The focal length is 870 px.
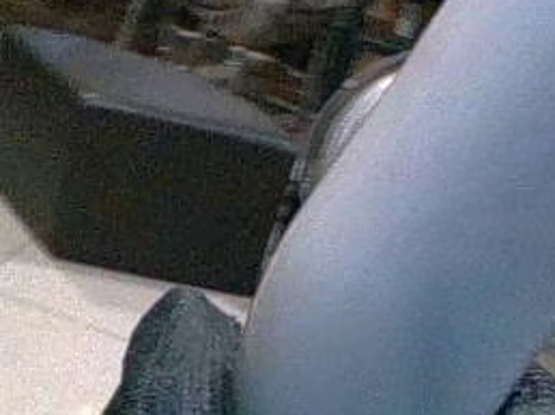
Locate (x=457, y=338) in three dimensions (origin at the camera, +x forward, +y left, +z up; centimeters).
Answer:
(6.6, -1.3, -1.0)

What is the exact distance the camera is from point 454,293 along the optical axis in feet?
0.214

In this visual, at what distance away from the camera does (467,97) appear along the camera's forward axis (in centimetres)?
6.6

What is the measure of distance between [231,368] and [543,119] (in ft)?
0.112

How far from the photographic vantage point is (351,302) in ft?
0.220

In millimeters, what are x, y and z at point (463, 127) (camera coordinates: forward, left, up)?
(66, -14, 6)

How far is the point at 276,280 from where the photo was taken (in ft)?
0.244

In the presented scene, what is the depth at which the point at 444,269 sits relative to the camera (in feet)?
0.214

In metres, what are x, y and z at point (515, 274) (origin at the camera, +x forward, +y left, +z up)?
(0.065, -0.018, -0.005)

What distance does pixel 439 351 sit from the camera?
0.066m

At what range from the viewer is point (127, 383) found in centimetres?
7.5

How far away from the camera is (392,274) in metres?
0.066

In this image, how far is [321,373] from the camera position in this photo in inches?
2.67
